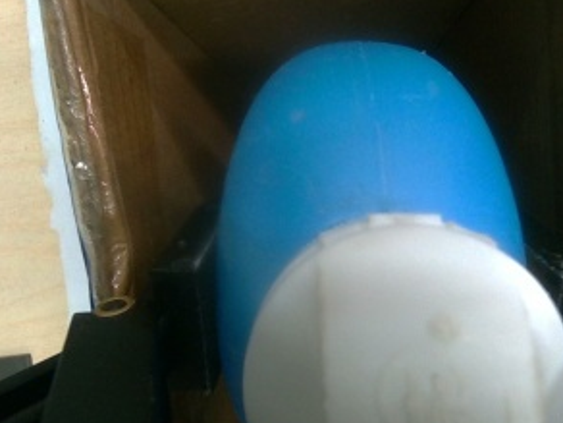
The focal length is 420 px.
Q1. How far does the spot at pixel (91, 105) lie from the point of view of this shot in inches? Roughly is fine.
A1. About 3 inches.

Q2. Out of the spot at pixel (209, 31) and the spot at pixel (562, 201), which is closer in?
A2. The spot at pixel (562, 201).

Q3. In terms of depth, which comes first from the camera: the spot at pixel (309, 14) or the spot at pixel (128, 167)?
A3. The spot at pixel (128, 167).

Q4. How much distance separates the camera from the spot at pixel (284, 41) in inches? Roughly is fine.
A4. About 5 inches.

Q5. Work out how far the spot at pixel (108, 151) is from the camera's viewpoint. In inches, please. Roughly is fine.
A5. About 3 inches.

